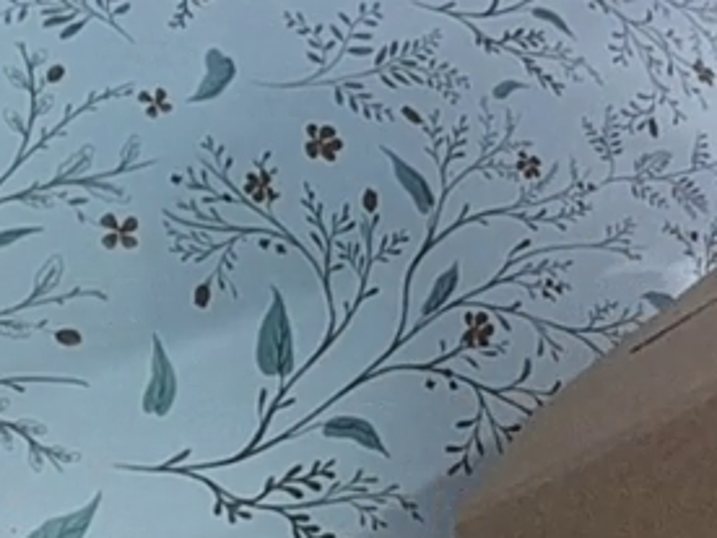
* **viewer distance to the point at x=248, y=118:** 0.334 m
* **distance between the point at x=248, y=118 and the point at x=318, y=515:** 0.150 m
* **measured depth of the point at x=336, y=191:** 0.342 m
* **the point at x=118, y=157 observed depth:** 0.303 m
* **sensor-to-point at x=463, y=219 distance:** 0.369 m
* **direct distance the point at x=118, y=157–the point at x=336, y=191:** 0.086 m
